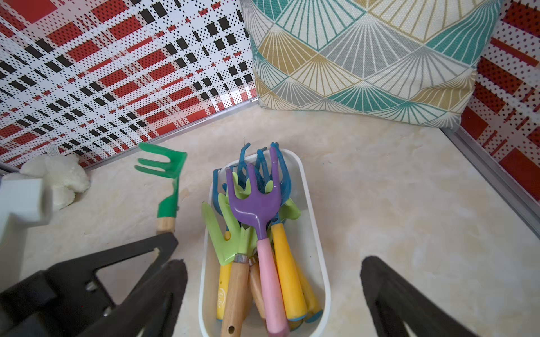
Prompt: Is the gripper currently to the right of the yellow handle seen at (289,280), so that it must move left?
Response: Nope.

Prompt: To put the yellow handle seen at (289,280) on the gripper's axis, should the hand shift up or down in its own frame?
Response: Down.

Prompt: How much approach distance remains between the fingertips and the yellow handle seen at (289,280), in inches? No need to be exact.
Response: 3 in.

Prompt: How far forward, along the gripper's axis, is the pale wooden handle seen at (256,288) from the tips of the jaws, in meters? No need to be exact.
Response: 0.09 m.

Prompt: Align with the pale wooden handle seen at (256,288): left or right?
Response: Left.

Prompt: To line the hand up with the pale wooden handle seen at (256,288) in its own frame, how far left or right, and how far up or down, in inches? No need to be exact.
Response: Left by 1 in, down by 6 in.

